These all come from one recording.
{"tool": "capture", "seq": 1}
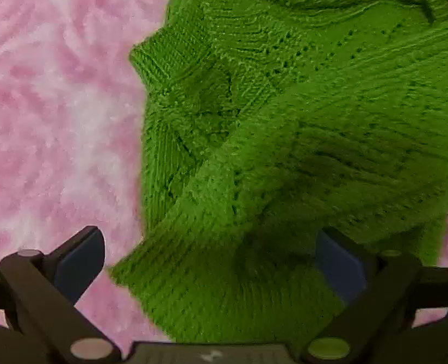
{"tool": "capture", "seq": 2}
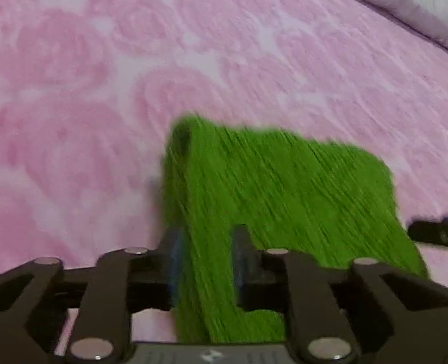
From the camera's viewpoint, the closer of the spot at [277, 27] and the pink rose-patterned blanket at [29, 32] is the pink rose-patterned blanket at [29, 32].
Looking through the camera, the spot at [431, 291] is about 7.9cm away.
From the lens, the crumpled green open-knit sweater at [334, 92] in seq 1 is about 18.7cm away.
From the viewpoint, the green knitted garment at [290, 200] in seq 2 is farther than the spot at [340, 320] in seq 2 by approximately 17.2cm.
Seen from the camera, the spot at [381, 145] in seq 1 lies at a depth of 18.7cm.
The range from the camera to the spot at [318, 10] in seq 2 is 69.2cm.
